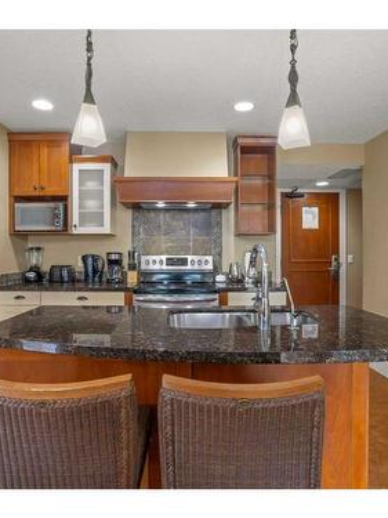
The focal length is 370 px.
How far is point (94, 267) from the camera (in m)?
3.756
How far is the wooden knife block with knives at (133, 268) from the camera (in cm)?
364.9
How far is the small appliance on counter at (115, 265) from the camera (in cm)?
381.4
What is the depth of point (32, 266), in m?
3.877
